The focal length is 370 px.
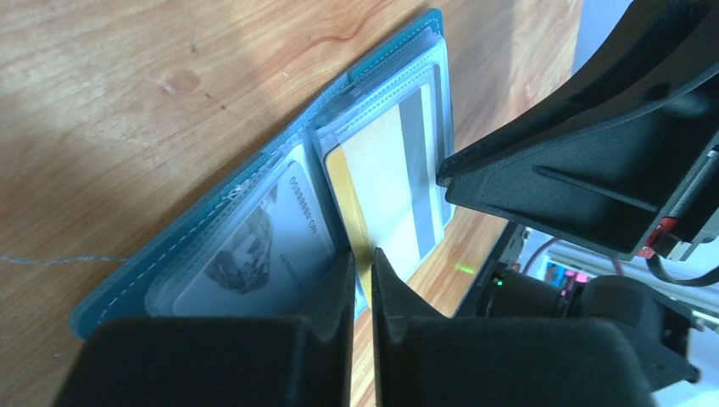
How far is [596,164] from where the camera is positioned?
146mm

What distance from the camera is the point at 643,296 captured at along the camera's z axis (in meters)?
0.284

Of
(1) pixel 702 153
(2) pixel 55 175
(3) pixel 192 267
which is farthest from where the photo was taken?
(1) pixel 702 153

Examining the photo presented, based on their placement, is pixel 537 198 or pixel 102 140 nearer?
pixel 102 140

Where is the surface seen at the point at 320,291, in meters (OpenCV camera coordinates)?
(-0.012, 0.022, 0.096)

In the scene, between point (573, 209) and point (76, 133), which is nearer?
point (76, 133)

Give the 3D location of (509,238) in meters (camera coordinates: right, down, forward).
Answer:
(0.145, 0.032, 0.367)

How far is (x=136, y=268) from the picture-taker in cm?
8.5

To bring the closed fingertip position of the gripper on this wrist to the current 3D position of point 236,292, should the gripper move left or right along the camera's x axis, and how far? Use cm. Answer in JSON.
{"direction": "left", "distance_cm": 3.6}

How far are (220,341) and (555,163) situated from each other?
147 millimetres

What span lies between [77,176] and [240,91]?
42 mm

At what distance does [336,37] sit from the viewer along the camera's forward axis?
0.117 metres

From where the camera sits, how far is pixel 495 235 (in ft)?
1.152

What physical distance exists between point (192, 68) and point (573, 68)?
46.7 centimetres

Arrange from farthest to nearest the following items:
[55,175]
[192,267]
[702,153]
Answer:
[702,153], [192,267], [55,175]

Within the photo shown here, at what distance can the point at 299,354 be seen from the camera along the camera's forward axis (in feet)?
0.106

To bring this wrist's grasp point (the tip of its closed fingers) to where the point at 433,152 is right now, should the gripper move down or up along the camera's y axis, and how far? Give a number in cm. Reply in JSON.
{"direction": "up", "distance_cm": 4.4}

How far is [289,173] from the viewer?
110 millimetres

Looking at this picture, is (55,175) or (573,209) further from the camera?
(573,209)

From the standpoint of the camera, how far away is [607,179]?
0.489ft

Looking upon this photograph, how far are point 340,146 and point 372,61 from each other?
3.7cm

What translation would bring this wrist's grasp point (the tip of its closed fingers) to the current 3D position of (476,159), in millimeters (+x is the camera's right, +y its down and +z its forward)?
(50, -40, 13)

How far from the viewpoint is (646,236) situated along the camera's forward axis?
14.8 centimetres

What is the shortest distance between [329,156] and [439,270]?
16.3 centimetres

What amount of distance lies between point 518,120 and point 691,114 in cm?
5.9

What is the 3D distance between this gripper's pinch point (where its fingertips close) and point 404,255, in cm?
3.1

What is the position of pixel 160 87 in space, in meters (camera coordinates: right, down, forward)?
(-0.045, -0.026, 0.080)
